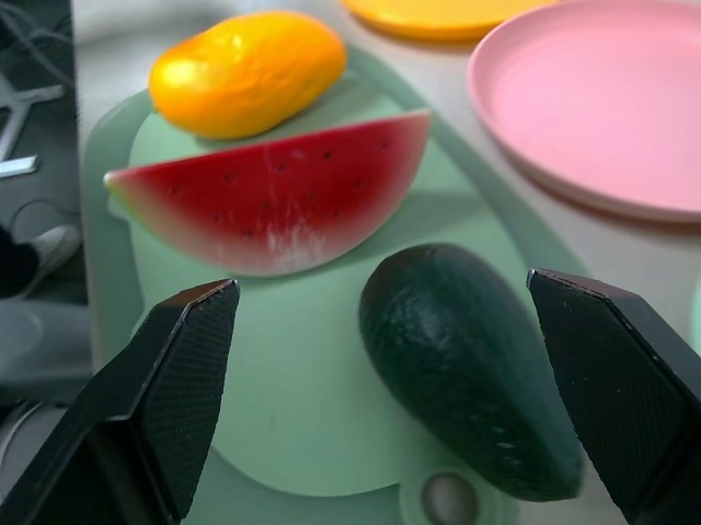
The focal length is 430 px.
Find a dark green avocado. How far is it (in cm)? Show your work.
Location: (456, 349)
Endpoints: (394, 254), (557, 499)
Size in the image = √((557 − 394)² + (499 − 254)²) = 294 px
Real size ≈ 8.4 cm
Depth = focal length × real size ÷ size in the image = 430 × 8.4 ÷ 294 = 12.3 cm
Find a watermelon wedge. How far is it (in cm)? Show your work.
Location: (280, 207)
Endpoints: (153, 232), (412, 180)
Size in the image = √((412 − 153)² + (232 − 180)²) = 264 px
Real size ≈ 11.7 cm
Depth = focal length × real size ÷ size in the image = 430 × 11.7 ÷ 264 = 19.1 cm
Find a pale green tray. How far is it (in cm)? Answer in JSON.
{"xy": [336, 442], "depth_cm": 15.2}
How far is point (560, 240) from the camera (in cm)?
19.3
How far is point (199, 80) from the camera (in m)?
0.224
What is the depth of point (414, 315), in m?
0.130
